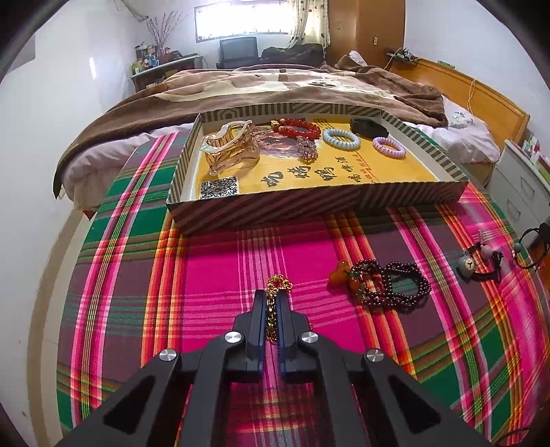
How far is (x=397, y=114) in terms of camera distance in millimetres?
581

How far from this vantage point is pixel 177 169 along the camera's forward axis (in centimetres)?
16.7

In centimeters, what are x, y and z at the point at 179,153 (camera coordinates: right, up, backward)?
(-13.2, 12.3, -25.9)

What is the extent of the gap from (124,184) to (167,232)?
0.138 metres

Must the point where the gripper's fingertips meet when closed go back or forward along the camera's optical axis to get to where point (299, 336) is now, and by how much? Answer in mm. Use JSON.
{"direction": "back", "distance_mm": 51}

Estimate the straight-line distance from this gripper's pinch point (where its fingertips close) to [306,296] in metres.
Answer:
0.022

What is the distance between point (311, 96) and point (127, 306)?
784 millimetres

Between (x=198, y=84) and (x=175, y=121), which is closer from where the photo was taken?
(x=175, y=121)

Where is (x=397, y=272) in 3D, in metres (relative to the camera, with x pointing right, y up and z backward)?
(0.092, -0.024, -0.136)

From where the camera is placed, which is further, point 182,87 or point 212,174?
point 182,87

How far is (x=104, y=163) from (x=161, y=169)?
33.6cm

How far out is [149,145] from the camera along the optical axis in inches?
11.46

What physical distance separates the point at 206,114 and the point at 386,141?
280 mm

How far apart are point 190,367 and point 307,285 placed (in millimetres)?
91

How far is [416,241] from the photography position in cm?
15.6

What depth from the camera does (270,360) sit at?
0.347 ft

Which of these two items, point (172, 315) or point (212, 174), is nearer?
point (172, 315)

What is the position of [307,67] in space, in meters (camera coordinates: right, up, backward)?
(0.298, 1.488, -1.353)

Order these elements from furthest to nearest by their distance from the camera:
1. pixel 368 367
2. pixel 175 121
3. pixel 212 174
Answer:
pixel 175 121 → pixel 212 174 → pixel 368 367

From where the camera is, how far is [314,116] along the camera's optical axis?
30.8 cm

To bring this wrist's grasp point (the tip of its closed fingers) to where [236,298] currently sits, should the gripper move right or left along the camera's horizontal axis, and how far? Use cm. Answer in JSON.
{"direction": "left", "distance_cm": 2.3}

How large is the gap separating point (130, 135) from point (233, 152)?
43.2 cm

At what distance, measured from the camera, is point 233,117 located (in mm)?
290

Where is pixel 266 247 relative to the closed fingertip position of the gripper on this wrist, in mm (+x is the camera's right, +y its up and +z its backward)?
(-4, 30, -25)

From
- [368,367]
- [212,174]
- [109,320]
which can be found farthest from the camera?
[212,174]

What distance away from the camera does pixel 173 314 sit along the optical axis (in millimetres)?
122

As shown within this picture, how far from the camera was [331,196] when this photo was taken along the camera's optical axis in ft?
0.504
